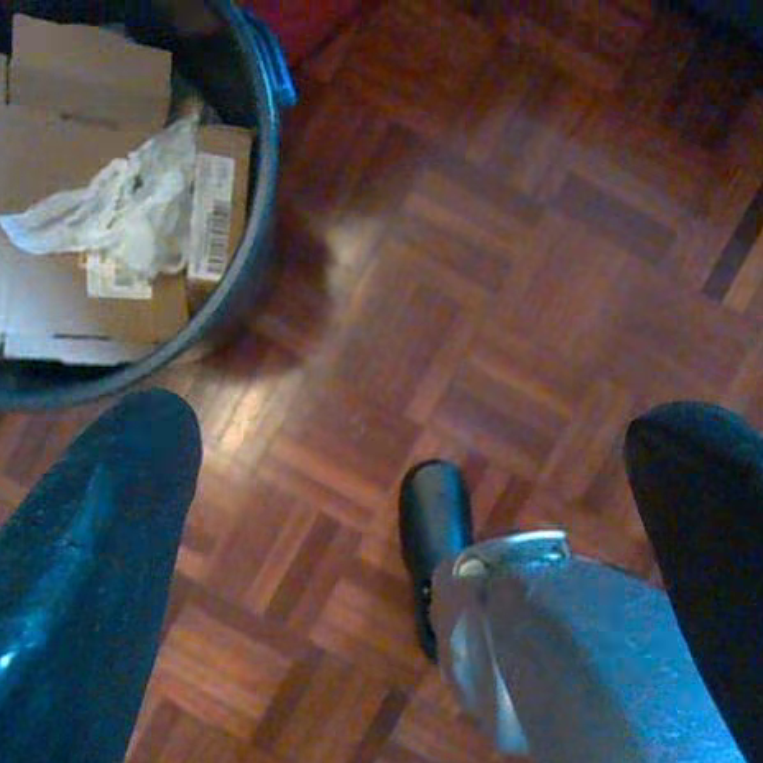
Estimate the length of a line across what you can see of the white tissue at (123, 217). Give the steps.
Real span: about 8.9 cm
Endpoints: (99, 172), (155, 276)
Span in pixels = sqrt((155 - 99)^2 + (276 - 172)^2) = 118 px
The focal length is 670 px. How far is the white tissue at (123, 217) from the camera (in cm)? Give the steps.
Depth = focal length * real span / span in pixels = 670 * 8.9 / 118 = 50.5 cm
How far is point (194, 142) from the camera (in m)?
0.50
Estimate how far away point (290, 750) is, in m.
0.66
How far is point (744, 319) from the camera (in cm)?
65.3
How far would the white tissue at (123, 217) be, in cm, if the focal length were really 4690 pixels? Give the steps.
Depth = focal length * real span / span in pixels = 4690 * 8.9 / 118 = 353.7 cm
